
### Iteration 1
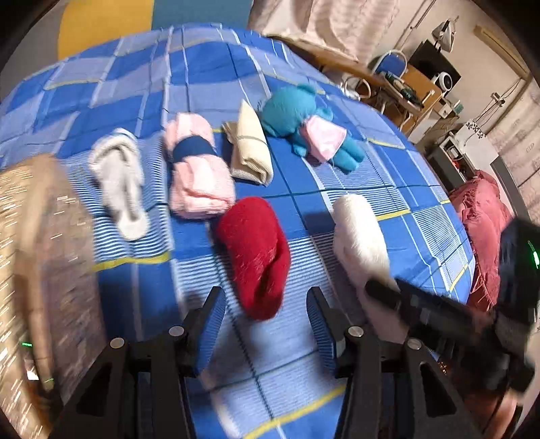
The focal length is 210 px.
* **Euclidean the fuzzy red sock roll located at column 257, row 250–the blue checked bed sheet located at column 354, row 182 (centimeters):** 19.4
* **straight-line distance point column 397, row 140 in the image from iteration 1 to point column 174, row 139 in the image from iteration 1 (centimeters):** 49.8

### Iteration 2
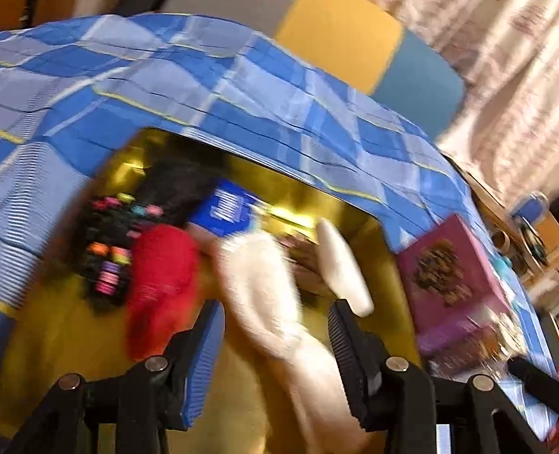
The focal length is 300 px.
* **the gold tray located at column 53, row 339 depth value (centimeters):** 14.2
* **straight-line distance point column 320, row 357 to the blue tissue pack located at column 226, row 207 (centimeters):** 14.2
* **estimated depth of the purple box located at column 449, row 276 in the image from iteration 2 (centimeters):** 23.5
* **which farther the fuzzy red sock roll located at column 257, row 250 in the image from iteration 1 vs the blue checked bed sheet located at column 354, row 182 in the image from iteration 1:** blue checked bed sheet
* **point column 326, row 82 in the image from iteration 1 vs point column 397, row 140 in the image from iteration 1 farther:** point column 326, row 82 in the image from iteration 1
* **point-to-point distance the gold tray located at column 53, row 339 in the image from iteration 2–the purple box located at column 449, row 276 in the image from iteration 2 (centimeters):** 31.1
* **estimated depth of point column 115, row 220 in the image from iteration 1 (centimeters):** 14.8
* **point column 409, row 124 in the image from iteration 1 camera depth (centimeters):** 136.2
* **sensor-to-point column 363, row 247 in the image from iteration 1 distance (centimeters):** 16.3
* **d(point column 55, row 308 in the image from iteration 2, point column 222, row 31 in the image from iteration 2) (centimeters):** 69.8
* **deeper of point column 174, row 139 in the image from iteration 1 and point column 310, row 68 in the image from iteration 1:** point column 310, row 68 in the image from iteration 1
